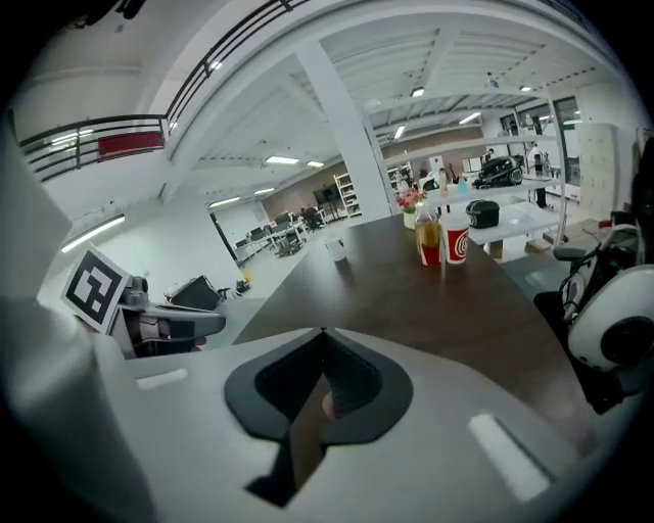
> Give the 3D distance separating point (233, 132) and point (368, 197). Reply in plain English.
The straight-line distance between point (233, 132) and point (368, 197) is 228.8 cm.
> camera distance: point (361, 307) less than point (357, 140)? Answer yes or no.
Yes.
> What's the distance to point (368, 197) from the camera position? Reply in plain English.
The depth of point (368, 197) is 109.5 cm.
